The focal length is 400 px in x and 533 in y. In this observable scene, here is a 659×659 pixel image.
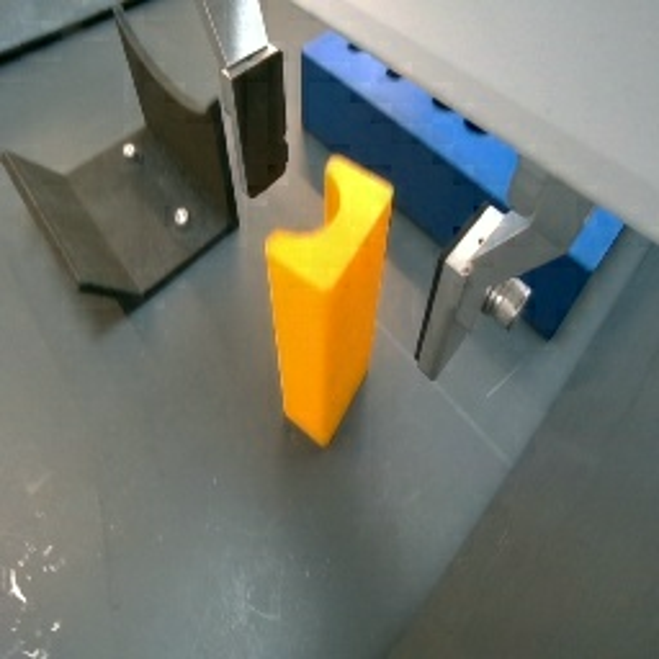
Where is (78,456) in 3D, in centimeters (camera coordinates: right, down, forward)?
(-13.0, 5.1, 21.3)

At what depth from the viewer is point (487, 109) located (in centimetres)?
7.3

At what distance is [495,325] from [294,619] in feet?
0.568

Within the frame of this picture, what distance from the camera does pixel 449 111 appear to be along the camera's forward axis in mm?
265

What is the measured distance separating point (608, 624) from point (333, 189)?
14.9 centimetres

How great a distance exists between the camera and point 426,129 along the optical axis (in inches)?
10.10

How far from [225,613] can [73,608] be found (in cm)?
7.0

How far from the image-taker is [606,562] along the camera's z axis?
14.5 cm

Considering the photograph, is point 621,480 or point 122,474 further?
point 122,474

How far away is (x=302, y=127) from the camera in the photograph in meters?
0.340

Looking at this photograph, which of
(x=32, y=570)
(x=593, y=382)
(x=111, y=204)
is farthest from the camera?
(x=111, y=204)

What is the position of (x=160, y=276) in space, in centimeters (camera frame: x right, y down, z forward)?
(-10.4, -2.6, 25.9)

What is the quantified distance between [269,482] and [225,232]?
139mm

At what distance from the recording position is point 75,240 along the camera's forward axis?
0.245m

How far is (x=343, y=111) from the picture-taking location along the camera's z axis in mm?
294

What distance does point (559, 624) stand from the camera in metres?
0.139

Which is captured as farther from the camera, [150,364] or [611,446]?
[150,364]

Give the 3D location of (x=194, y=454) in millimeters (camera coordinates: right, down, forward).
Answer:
(-68, 50, 215)

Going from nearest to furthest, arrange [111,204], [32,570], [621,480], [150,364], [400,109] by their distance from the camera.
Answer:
[621,480], [32,570], [150,364], [400,109], [111,204]

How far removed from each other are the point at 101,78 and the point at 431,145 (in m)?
0.314

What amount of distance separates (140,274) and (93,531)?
0.120 metres

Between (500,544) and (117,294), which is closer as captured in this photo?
(500,544)

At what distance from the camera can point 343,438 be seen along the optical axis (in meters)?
0.219
